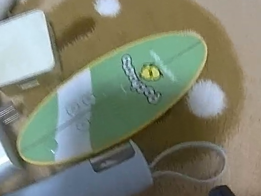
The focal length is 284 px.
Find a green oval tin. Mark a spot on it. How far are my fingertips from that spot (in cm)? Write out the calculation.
Where the fingertips would meet: at (95, 185), depth ~ 12.9 cm
Green oval tin: at (118, 97), depth ~ 18.0 cm
Ahead = object depth - fingertip depth = 18.0 - 12.9 = 5.1 cm
Right of the fingertips ~ 1.5 cm
Down from the fingertips ~ -4.3 cm
Total distance = sqrt(ahead**2 + right**2 + down**2) = sqrt(5.1**2 + 1.5**2 + (-4.3)**2) = 6.8 cm
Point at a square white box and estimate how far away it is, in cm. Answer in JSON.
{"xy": [22, 53], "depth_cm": 18.2}
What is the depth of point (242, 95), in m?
0.18
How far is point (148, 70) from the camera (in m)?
0.18
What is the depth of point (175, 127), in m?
0.17
